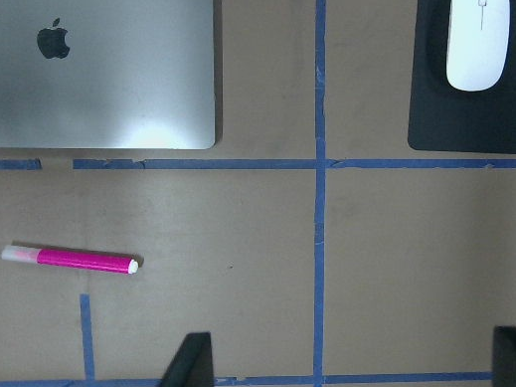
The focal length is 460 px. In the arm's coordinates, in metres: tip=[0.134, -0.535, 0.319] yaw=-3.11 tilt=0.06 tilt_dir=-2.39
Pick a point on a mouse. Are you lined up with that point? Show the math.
Mouse: at (479, 3)
Going straight down, the gripper lands at: (313, 206)
Error right in the picture ≈ 0.162 m
Error up in the picture ≈ 0.196 m
Picture right, in the arm's axes = (cos(yaw), sin(yaw)) = (cos(-3.11), sin(-3.11)) = (-1.000, -0.032)
Picture up, in the arm's axes = (-sin(yaw), cos(yaw)) = (0.032, -1.000)
Move = error right * picture right + error up * picture up = 0.162 * (-1.000, -0.032) + 0.196 * (0.032, -1.000) = (-0.156, -0.201) m
New position = tip + move = (0.134, -0.535) + (-0.156, -0.201) = (-0.022, -0.736) m
Distance to move = sqrt((-0.156)^2 + (-0.201)^2) = 0.254 m
Lined up (within 0.02 m)? 0.254 >= 0.02, so no
